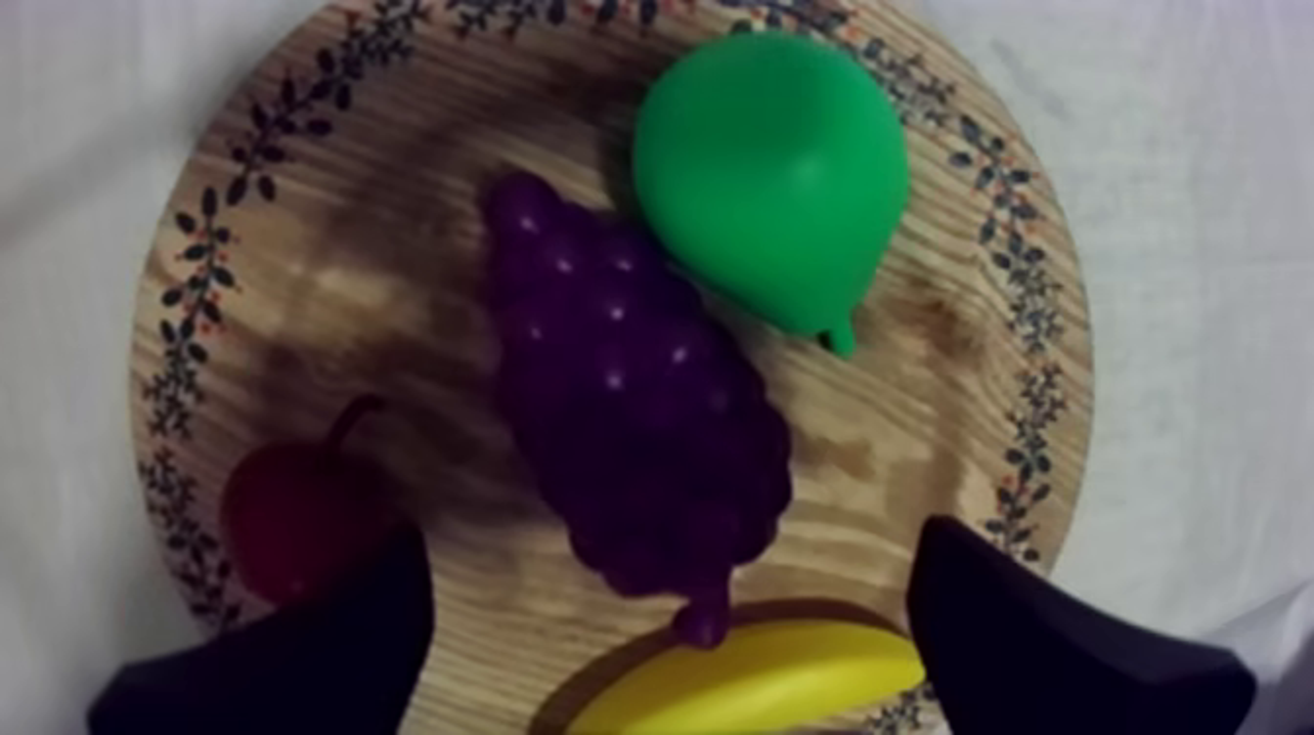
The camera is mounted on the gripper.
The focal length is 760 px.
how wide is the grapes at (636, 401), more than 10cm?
Nope
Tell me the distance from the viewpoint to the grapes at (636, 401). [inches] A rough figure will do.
From the lens, the grapes at (636, 401) is about 7in away.
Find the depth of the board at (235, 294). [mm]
The camera sees the board at (235, 294) at a depth of 206mm.
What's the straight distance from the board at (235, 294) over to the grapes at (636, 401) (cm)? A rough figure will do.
The segment joining the board at (235, 294) and the grapes at (636, 401) has a length of 13cm.
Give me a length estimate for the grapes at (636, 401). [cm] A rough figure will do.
End to end, the grapes at (636, 401) spans about 12cm.
